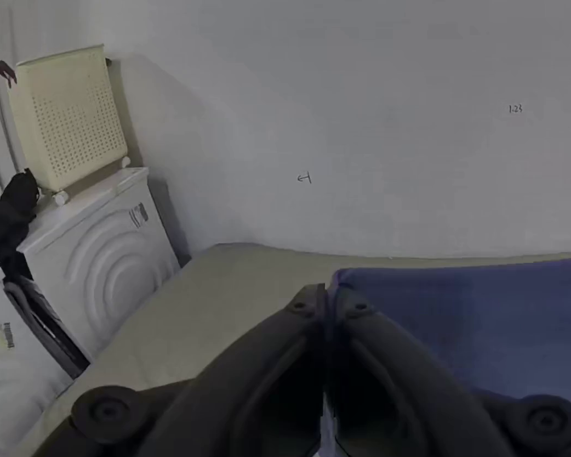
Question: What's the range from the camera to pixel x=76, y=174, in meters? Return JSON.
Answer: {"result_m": 0.951}

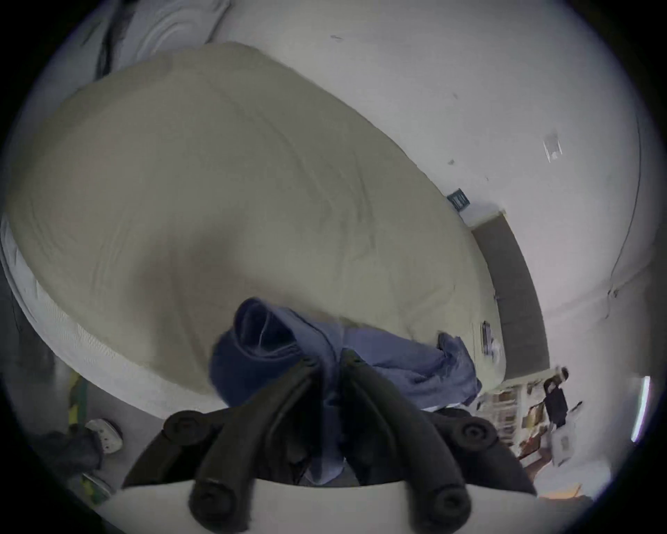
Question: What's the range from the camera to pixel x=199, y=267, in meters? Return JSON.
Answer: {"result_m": 0.186}

